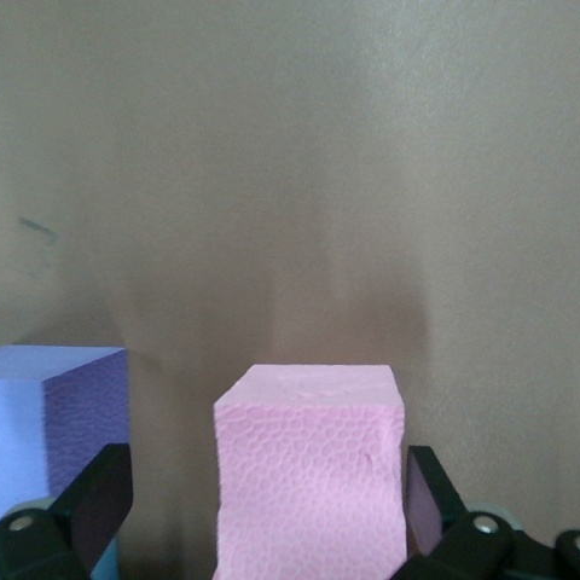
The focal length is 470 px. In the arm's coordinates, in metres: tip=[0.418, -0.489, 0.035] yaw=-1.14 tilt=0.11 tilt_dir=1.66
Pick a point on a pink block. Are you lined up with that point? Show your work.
Pink block: pixel (309, 473)
Spot straight below the gripper: (269, 472)
Error right in the picture ≈ 0.016 m
Error up in the picture ≈ 0.010 m
Picture right, in the arm's axes = (cos(yaw), sin(yaw)) = (cos(-1.14), sin(-1.14)) = (0.418, -0.909)
Picture up, in the arm's axes = (-sin(yaw), cos(yaw)) = (0.909, 0.418)
Move = error right × picture right + error up × picture up = 0.016 × (0.418, -0.909) + 0.010 × (0.909, 0.418) = (0.016, -0.010) m
Goal = tip + move = (0.418, -0.489) + (0.016, -0.010) = (0.434, -0.499) m
Length of the move = √(0.016² + (-0.010)²) = 0.019 m
Lined up (within 0.02 m)? 0.019 < 0.02, so yes
